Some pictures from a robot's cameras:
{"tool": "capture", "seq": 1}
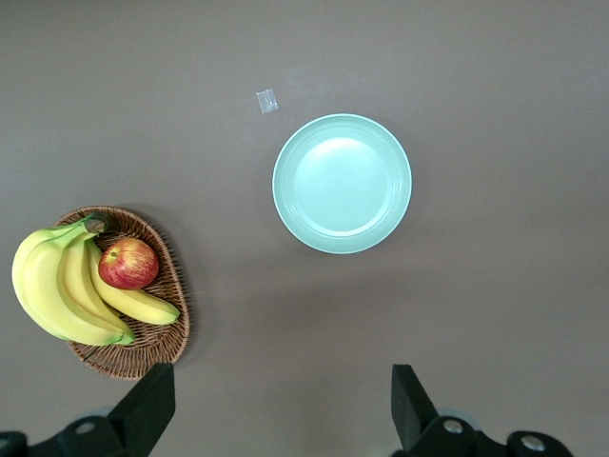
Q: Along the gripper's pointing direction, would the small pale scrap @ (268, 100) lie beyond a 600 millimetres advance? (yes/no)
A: no
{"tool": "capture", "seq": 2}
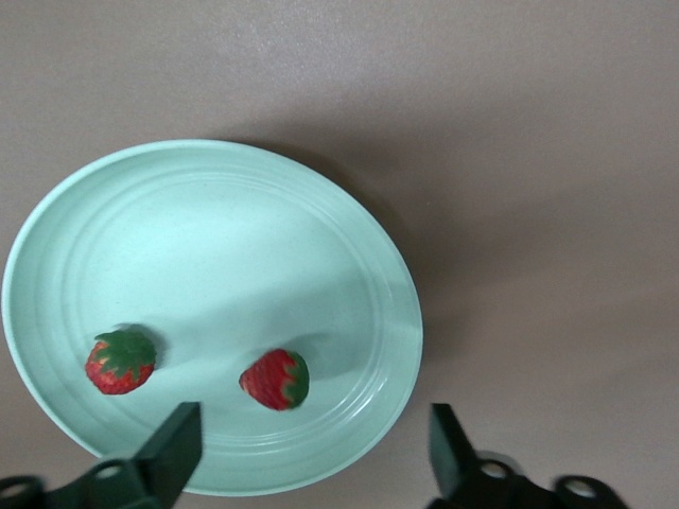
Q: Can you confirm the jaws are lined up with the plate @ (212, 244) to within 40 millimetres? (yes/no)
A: no
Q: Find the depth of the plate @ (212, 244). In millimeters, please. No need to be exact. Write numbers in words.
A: two hundred one millimetres
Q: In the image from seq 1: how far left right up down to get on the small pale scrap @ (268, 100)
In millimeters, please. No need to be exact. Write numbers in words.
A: forty-five millimetres to the left / two hundred eighteen millimetres up
